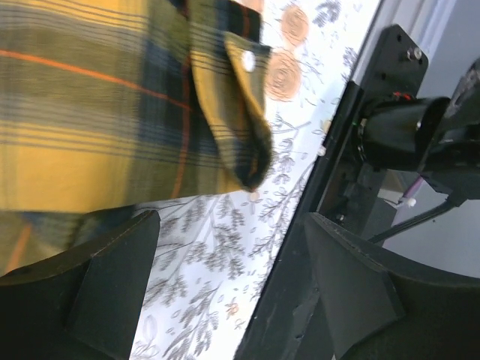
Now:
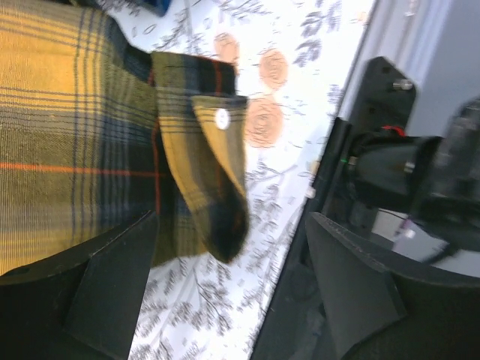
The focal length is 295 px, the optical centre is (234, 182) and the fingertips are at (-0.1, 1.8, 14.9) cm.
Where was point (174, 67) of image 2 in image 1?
[207, 6]
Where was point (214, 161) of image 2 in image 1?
[239, 102]
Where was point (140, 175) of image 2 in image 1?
[173, 103]
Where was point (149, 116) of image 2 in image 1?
[181, 49]
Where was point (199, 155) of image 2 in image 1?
[225, 95]
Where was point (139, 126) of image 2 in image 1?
[172, 57]
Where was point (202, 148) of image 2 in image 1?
[227, 90]
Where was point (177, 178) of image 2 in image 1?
[205, 110]
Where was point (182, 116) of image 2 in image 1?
[212, 54]
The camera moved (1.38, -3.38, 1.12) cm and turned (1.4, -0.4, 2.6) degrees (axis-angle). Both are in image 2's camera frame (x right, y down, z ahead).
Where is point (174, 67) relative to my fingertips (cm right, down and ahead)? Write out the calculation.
Same point in image 1: (207, 6)
Lens distortion: small
Corrected for the turn = (207, 6) rotated by (-1.4, 0.4, -2.6) degrees = (202, 17)
Disparity in y = 17 - 67 = -50 px
Pixels from centre = 17 - 182 = -165 px
Depth = (focal length * move down - pixels from centre * move ahead) / disparity = (295 * (-3.38) - (-165) * 1.12) / (-50) = (-997.1 - (-184.8)) / (-50) = -812.3 / (-50) = 16.2 cm
Right of the camera = (x - centre x) * depth / focal length = (174 - 234) * 16.2 / 295 = -3.3 cm
Down from the camera = (y - centre y) * depth / focal length = (67 - 182) * 16.2 / 295 = -6.3 cm
Offset = (right, down, depth) - fingertips = (-3.3, -6.3, 16.2) - (-0.1, 1.8, 14.9) = (-3.2, -8.1, 1.3) cm
Between the fingers? no
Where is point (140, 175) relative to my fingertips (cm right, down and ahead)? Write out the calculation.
Same point in image 1: (173, 103)
Lens distortion: small
Corrected for the turn = (173, 103) rotated by (-1.4, 0.4, -2.6) degrees = (172, 114)
Disparity in y = 114 - 175 = -61 px
Pixels from centre = 114 - 182 = -68 px
Depth = (focal length * move down - pixels from centre * move ahead) / disparity = (295 * (-3.38) - (-68) * 1.12) / (-61) = (-997.1 - (-76.16)) / (-61) = -920.94 / (-61) = 15.1 cm
Right of the camera = (x - centre x) * depth / focal length = (140 - 234) * 15.1 / 295 = -4.8 cm
Down from the camera = (y - centre y) * depth / focal length = (175 - 182) * 15.1 / 295 = -0.4 cm
Offset = (right, down, depth) - fingertips = (-4.8, -0.4, 15.1) - (-0.1, 1.8, 14.9) = (-4.7, -2.2, 0.2) cm
Between the fingers? no
